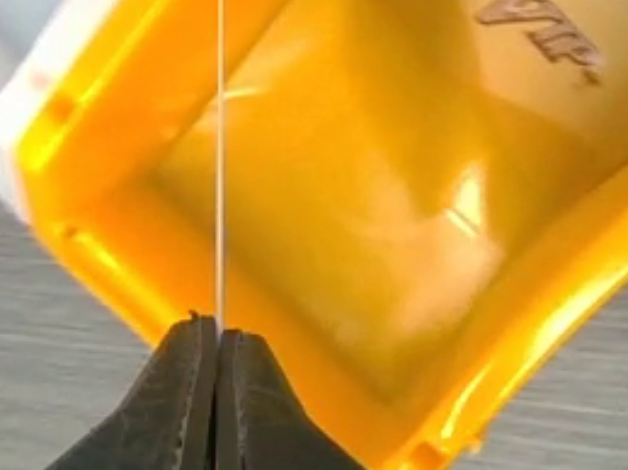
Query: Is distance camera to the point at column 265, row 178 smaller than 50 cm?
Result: yes
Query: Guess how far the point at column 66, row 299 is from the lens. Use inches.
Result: 13.4 in
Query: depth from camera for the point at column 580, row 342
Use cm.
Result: 29.5 cm
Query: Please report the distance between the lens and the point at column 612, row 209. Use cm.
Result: 22.4 cm
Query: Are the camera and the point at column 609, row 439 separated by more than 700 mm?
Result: no
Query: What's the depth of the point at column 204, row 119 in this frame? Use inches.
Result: 12.2 in
